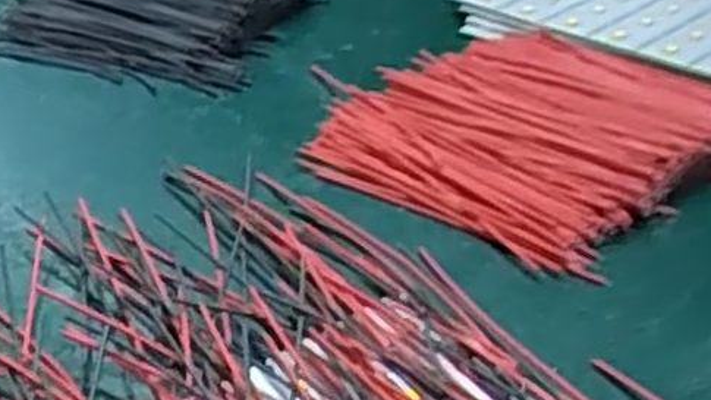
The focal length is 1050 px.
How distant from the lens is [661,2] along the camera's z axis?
48.0 cm

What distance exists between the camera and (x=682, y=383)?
0.278m

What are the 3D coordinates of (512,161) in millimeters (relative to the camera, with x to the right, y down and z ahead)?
(54, -13, 366)

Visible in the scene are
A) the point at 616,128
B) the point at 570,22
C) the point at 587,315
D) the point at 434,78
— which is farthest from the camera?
the point at 570,22

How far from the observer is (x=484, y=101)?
39.6cm

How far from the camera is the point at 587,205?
341 mm

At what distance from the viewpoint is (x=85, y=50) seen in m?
0.486

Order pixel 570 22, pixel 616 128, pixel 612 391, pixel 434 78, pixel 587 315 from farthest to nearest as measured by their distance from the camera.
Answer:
pixel 570 22, pixel 434 78, pixel 616 128, pixel 587 315, pixel 612 391

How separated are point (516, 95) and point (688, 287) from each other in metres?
0.113

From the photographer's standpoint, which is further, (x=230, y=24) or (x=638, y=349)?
(x=230, y=24)

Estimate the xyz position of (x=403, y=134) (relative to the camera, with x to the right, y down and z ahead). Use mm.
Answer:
(18, -24, 386)

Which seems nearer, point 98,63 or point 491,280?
point 491,280

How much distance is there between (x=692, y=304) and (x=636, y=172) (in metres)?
0.057

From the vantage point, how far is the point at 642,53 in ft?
1.436

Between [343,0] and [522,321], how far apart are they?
271 millimetres

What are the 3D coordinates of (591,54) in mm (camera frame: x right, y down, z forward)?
(96, -59, 433)

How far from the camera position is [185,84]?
0.457 metres

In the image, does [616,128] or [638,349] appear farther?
[616,128]

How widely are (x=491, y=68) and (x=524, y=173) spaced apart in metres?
0.070

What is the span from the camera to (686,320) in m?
0.301

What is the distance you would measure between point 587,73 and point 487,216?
0.320 ft

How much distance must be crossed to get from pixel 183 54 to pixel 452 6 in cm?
12.6

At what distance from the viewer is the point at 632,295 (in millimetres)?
313
